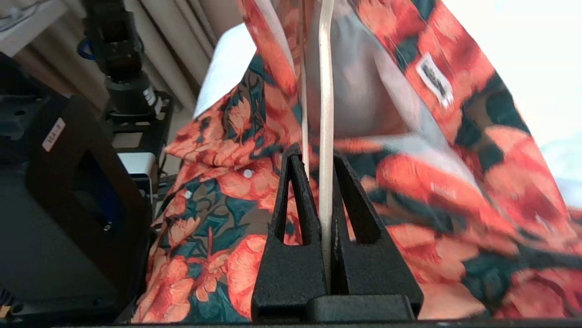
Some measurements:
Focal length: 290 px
Input: Does the spot at (550, 138) fall at a range of less than 500 mm from the camera? Format: JSON
Output: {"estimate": true}
Input: Measure the straight-line distance from the spot at (5, 176) to the spot at (148, 175). Use mm. Format: JSON
Output: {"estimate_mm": 303}
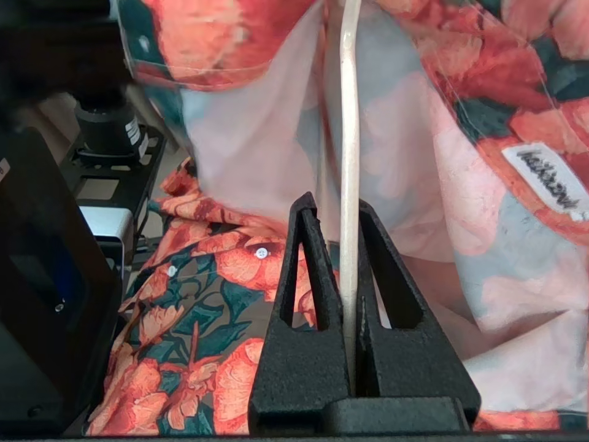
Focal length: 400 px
Input: Does the spot at (137, 388) fall at a range of less than 300 mm from the camera? Format: JSON
Output: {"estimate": false}
Input: Measure the straight-line distance from the spot at (137, 388) to the spot at (124, 259). Use mm. Format: JSON
Output: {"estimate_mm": 231}
